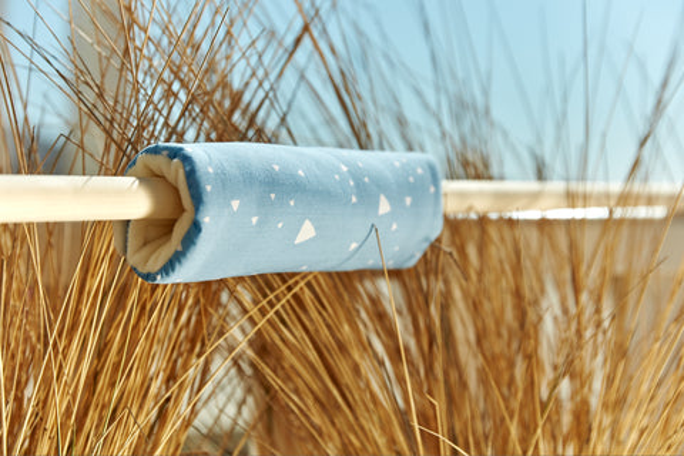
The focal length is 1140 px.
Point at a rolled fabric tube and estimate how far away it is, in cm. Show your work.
Pixel: (281, 211)
Endpoints: (116, 225), (441, 203)
Apparent span = √((441 − 116)² + (225 − 203)²) = 326 px
Real span ≈ 26.0 cm
Depth = focal length × real span / apparent span = 1140 × 26.0 / 326 = 90.9 cm
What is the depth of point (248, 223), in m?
0.881
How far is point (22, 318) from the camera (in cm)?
99.7
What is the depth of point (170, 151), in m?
0.872
